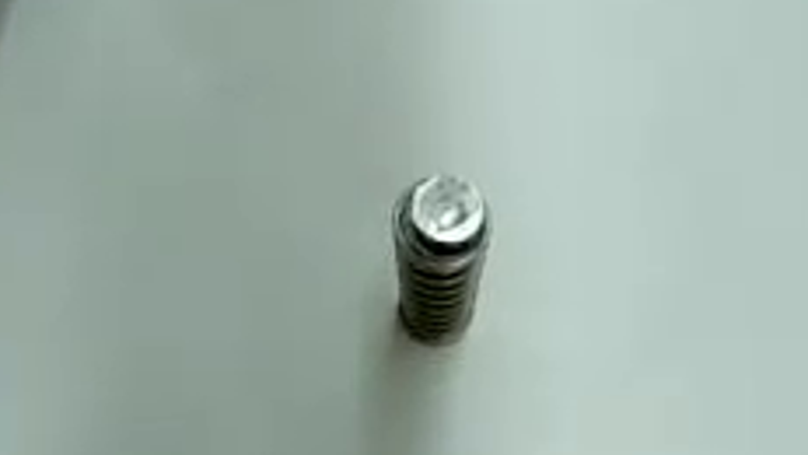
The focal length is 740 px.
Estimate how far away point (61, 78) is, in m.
0.191
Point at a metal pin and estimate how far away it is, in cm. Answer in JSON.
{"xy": [445, 211], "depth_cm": 11.5}
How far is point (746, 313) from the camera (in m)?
0.171
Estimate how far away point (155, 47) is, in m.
0.194
